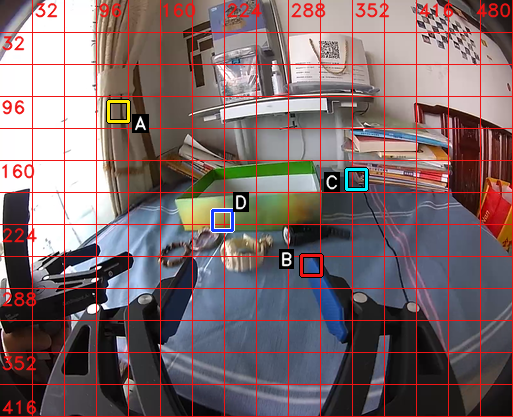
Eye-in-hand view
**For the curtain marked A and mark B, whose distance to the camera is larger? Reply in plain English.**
The farther one is the curtain marked A.

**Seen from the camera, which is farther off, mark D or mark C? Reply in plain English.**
Mark C is farther.

